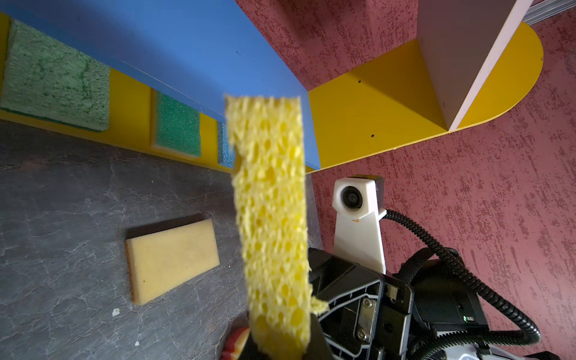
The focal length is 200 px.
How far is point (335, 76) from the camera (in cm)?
71.7
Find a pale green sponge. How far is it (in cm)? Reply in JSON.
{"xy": [57, 83], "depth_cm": 19.8}
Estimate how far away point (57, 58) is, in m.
0.20
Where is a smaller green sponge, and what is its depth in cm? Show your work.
Location: (177, 121)
Endpoints: (152, 124), (199, 125)
Apparent size = √((199 − 152)² + (125 − 124)²) = 47 px
True size ≈ 6.9 cm
Distance from the camera = focal length × true size / apparent size = 200 × 6.9 / 47 = 29.4 cm
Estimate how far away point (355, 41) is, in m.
0.59
